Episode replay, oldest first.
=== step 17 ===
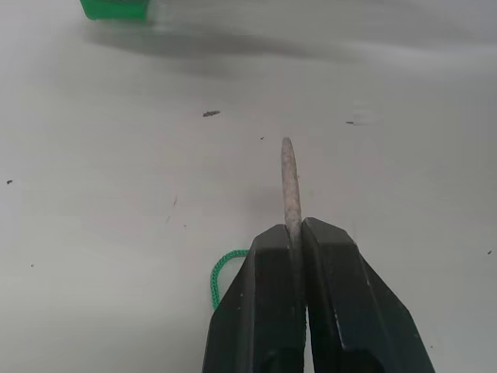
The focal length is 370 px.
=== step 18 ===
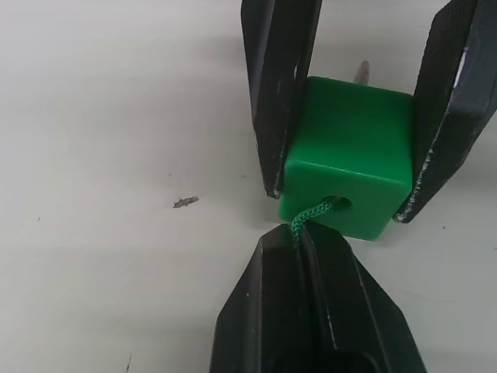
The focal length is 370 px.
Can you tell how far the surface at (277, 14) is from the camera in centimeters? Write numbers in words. Seven centimetres.
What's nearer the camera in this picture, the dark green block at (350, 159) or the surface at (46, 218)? The dark green block at (350, 159).
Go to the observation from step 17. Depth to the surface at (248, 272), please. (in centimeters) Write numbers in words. Seven centimetres.
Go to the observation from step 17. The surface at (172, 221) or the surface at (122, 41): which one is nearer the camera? The surface at (172, 221).
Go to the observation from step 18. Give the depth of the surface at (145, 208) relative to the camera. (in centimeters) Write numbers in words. Eleven centimetres.
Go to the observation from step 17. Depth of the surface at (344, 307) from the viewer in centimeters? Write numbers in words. Six centimetres.
